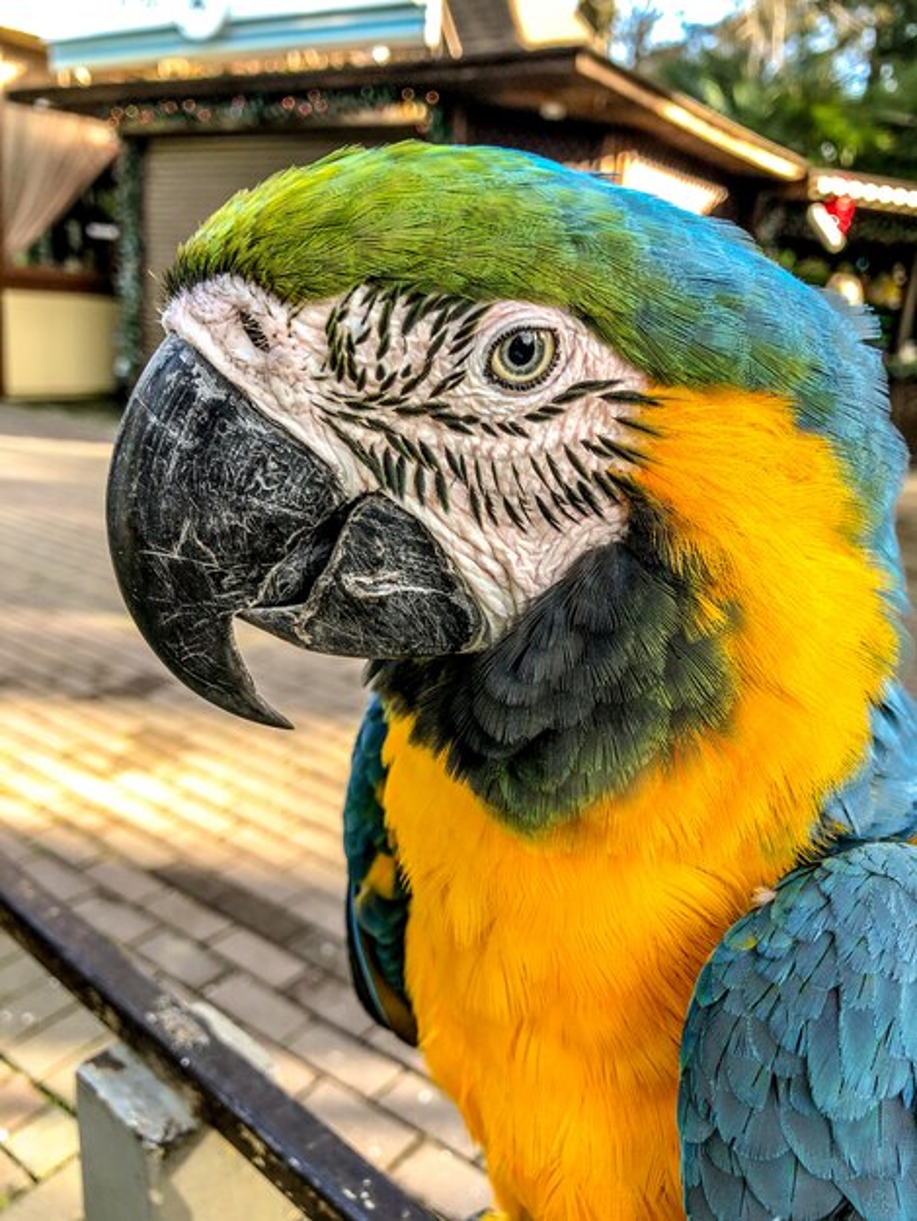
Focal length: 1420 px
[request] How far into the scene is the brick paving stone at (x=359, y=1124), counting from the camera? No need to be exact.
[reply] roughly 179 cm
